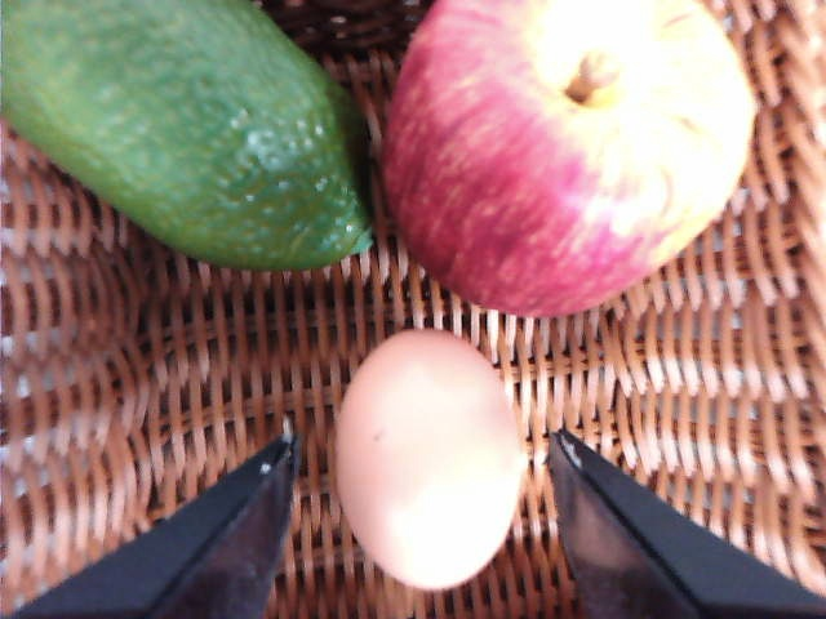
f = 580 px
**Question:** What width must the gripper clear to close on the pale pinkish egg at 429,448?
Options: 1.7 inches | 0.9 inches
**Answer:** 1.7 inches

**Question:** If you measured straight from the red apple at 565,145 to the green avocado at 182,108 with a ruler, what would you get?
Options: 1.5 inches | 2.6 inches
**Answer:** 2.6 inches

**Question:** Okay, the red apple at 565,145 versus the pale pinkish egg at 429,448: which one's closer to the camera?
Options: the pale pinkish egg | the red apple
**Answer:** the red apple

